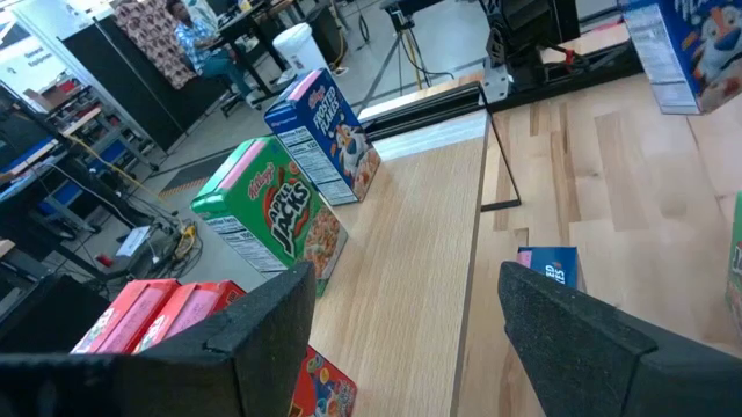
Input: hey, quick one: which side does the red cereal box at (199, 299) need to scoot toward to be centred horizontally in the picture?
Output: Right.
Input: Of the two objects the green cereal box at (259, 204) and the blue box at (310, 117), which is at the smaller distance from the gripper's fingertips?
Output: The green cereal box.
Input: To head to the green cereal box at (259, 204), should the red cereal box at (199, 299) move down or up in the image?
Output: Up.
